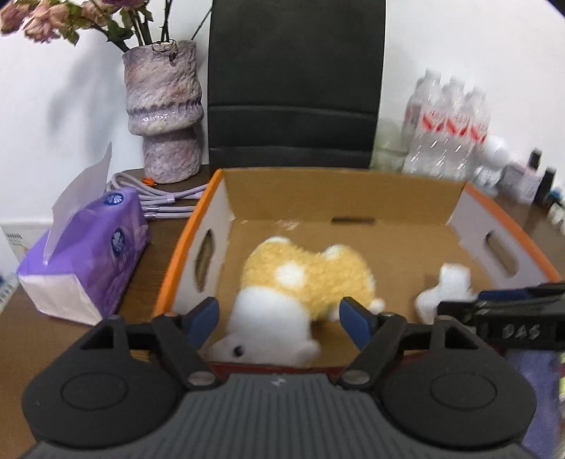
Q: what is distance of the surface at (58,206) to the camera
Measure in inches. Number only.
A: 5.2
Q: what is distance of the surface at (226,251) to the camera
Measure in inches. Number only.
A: 11.0
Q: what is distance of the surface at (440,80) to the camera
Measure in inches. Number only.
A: 15.6
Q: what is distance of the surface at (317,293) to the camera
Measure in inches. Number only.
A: 6.9
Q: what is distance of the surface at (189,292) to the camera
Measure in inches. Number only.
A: 6.7
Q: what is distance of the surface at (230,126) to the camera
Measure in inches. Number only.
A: 14.2
